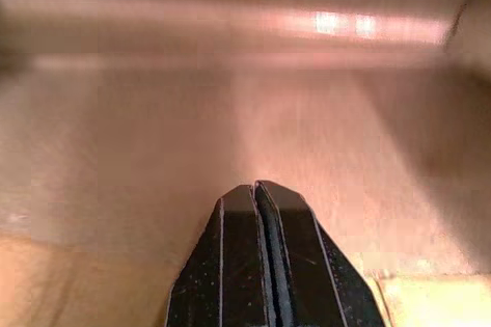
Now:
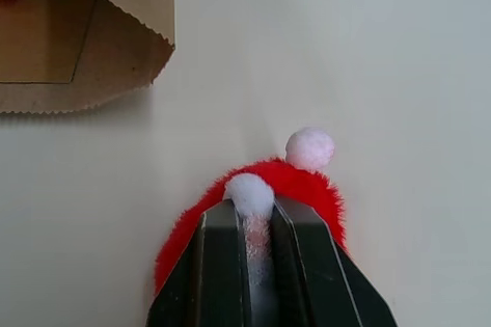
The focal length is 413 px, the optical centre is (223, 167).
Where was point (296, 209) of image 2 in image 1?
on the gripper
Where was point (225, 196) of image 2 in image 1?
on the gripper
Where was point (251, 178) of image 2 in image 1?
moved
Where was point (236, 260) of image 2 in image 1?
on the gripper
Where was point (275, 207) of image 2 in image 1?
on the gripper
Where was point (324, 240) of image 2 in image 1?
on the gripper
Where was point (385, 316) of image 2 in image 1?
on the gripper
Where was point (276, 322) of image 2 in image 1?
on the gripper
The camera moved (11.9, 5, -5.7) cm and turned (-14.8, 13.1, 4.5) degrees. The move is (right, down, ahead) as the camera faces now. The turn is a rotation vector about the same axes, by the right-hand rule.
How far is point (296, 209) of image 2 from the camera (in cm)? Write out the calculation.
Same point in image 1: it moves with the camera, so can't triangulate
Estimated depth ≈ 8.3 cm
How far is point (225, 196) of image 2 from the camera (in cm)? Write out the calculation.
Same point in image 1: it moves with the camera, so can't triangulate
Estimated depth ≈ 9.4 cm
